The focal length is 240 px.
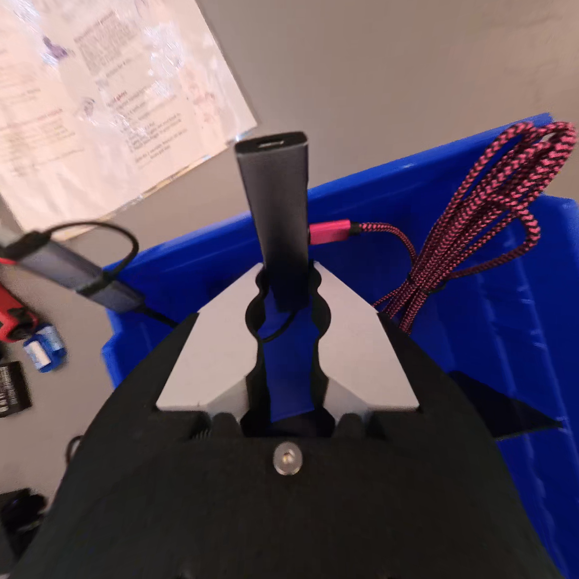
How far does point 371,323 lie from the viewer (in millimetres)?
88

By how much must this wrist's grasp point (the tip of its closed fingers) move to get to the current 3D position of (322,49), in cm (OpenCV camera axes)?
(2.6, -17.5, 4.1)

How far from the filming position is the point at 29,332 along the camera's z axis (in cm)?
23.6

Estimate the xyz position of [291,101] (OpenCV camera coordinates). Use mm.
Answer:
(1, -153, 198)

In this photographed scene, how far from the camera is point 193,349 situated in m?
0.079

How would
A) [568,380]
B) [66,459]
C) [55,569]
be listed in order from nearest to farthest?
[55,569]
[568,380]
[66,459]

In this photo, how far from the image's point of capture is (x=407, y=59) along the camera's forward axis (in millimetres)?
188

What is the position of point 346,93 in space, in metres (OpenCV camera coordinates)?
(0.045, -0.157, 0.194)

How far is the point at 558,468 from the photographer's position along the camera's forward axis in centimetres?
13.5

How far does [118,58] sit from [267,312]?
24.8cm

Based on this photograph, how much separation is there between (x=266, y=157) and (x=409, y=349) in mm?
80

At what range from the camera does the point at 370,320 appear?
90mm

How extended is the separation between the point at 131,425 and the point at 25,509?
0.367 meters

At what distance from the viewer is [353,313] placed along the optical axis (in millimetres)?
93

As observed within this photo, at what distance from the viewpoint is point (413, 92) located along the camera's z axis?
0.623 ft

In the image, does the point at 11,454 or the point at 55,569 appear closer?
the point at 55,569

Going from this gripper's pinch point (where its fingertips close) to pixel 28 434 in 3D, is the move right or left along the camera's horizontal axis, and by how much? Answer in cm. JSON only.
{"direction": "left", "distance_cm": 27.9}

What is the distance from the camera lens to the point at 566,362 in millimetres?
113

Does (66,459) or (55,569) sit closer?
(55,569)

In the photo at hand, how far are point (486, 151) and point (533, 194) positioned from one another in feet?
0.086

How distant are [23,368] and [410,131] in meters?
0.434

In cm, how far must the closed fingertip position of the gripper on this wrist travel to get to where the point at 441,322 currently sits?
13.6

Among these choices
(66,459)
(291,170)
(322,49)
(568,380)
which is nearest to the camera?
(291,170)

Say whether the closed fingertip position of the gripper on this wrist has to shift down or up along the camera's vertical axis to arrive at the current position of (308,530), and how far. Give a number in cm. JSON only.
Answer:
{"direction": "down", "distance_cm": 5.5}

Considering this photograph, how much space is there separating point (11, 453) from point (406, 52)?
1.755 feet

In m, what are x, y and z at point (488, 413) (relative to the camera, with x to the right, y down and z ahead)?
(0.119, 0.074, 0.146)

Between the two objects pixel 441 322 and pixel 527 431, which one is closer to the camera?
pixel 527 431
